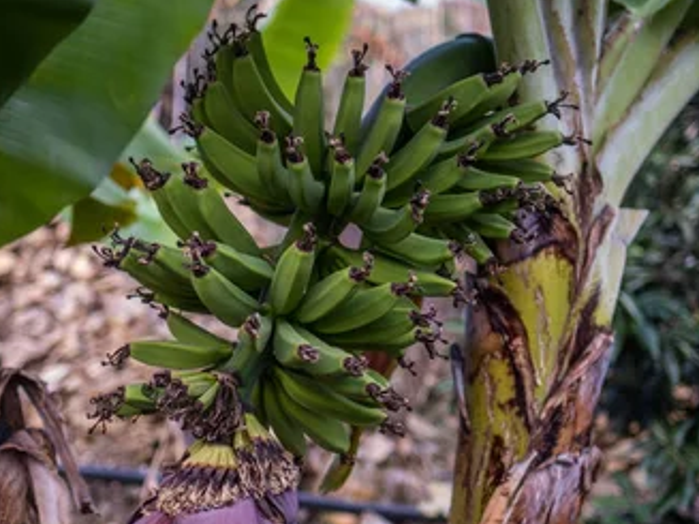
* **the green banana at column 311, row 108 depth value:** 898 millimetres.
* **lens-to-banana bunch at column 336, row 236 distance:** 910 millimetres.
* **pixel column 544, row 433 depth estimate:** 940 millimetres.
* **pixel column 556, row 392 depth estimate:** 949 millimetres.
